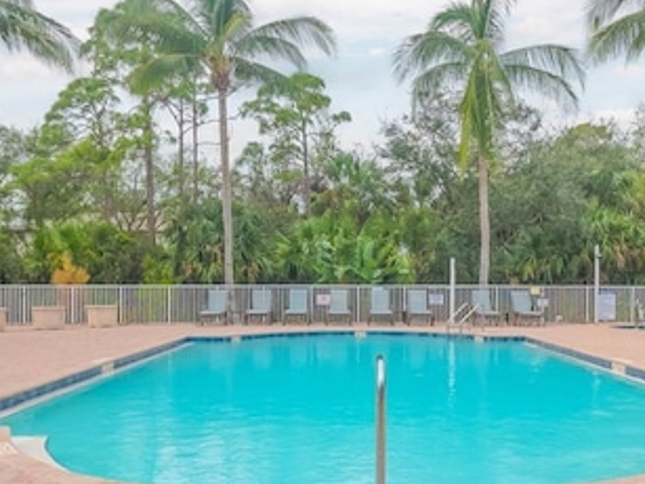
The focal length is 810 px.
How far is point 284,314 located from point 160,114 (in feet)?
36.0

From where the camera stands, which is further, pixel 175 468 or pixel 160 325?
pixel 160 325

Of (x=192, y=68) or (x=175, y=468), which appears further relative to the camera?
(x=192, y=68)

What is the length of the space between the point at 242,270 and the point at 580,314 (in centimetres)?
855

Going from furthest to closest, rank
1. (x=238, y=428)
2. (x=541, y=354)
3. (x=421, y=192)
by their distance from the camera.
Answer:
(x=421, y=192) → (x=541, y=354) → (x=238, y=428)

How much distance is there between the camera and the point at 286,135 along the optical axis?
91.3ft

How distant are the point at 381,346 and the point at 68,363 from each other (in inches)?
250

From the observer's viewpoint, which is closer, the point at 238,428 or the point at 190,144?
the point at 238,428

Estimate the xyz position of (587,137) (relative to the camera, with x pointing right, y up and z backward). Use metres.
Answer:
(12.51, 4.91, -37.58)

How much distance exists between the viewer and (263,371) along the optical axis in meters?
12.6

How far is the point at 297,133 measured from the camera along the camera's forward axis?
27866mm

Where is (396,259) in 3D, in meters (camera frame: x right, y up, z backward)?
(1.92, -0.47, -20.89)

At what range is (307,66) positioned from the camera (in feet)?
64.8

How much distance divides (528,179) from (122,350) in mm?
12403

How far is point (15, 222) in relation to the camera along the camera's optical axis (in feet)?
93.6

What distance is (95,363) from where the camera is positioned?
11.4m

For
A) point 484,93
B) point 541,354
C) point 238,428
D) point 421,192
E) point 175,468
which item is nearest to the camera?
point 175,468

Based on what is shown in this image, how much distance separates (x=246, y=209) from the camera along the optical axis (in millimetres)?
21859

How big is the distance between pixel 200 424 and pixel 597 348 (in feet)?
25.0

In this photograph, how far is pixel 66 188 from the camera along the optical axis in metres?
27.8

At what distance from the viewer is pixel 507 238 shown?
2181 centimetres

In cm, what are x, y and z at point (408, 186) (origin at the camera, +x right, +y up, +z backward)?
(260, 165, -2417)

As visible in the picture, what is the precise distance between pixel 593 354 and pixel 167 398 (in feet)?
21.3
